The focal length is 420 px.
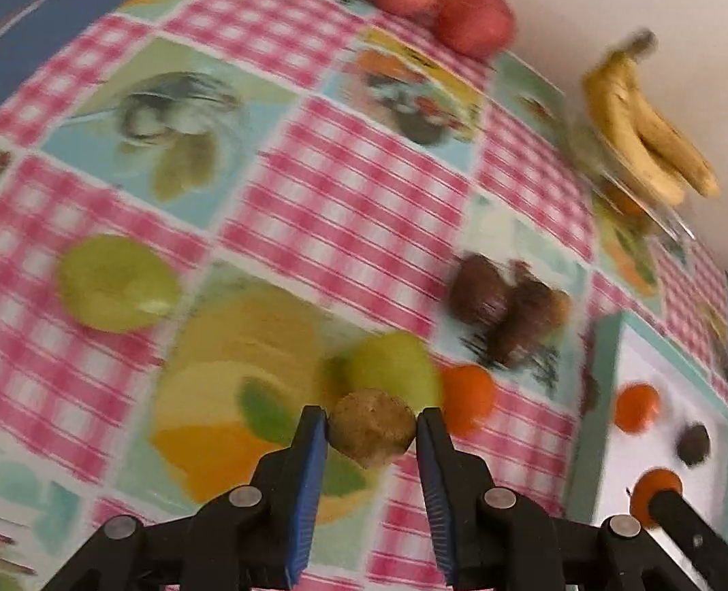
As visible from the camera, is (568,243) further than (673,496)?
Yes

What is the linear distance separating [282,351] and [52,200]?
14.2 centimetres

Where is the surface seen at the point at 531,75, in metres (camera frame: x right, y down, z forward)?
(0.189, -0.251, 0.400)

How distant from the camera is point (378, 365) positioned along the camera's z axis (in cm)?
17.2

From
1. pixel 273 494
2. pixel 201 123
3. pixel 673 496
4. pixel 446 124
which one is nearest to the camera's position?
pixel 273 494

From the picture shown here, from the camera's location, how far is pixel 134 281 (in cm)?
14.0

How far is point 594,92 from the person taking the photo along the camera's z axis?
302mm

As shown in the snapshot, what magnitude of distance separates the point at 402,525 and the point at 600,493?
0.122m

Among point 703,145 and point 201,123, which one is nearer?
point 201,123

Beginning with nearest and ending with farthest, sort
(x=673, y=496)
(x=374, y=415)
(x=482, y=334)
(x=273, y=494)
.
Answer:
(x=273, y=494) → (x=374, y=415) → (x=673, y=496) → (x=482, y=334)

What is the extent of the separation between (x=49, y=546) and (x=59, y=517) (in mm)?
15

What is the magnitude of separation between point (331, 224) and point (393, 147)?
0.252 feet

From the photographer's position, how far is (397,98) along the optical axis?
0.907 feet

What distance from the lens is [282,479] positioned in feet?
0.268

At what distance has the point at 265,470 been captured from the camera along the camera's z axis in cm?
8.6

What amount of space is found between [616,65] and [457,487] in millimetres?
387

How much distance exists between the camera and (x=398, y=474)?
0.190 metres

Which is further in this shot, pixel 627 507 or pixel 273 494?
pixel 627 507

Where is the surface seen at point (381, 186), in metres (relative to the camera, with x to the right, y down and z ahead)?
(0.011, -0.065, 0.245)

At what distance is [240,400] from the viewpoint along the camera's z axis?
17.3 centimetres

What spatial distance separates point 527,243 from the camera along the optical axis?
0.281 m

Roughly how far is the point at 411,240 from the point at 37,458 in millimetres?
224

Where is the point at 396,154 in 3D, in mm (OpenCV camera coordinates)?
(21, -91, 258)
